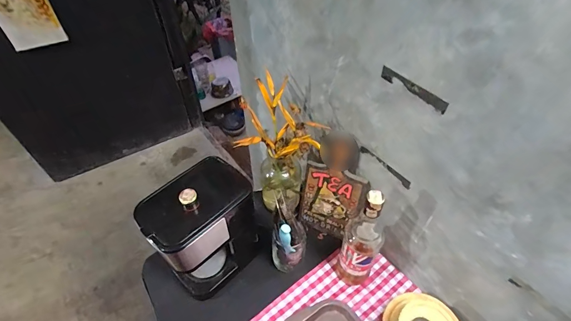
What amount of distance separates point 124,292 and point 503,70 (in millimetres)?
1579

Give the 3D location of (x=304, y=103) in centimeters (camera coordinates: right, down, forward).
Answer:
(4.5, -13.8, 75.6)

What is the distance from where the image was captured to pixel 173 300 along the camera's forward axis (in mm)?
688

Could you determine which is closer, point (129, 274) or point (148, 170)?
point (129, 274)

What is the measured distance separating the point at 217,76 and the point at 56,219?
1522 mm

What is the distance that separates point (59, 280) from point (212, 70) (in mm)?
1800

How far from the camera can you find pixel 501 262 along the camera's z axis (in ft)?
1.631

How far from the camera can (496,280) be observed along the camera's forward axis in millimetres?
523

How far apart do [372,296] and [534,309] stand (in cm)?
29.8

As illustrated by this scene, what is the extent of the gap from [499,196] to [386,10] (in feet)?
1.032

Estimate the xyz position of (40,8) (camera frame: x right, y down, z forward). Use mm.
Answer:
(-937, -580, 1199)

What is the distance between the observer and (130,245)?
156.4 cm

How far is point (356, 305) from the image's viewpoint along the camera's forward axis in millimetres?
691

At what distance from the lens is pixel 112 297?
1.387 m

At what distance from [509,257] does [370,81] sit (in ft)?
1.161

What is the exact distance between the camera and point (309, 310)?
67.5 cm

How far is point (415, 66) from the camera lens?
0.466m

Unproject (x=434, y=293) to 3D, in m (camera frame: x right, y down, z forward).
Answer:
(0.322, 0.288, 0.679)

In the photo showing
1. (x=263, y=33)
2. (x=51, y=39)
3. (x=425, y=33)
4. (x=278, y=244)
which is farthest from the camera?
(x=51, y=39)

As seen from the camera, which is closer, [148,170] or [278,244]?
[278,244]

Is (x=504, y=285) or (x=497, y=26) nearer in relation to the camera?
(x=497, y=26)

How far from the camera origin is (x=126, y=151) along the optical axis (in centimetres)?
199.6

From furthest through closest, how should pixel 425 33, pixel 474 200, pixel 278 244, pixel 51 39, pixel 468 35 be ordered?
pixel 51 39 > pixel 278 244 > pixel 474 200 > pixel 425 33 > pixel 468 35
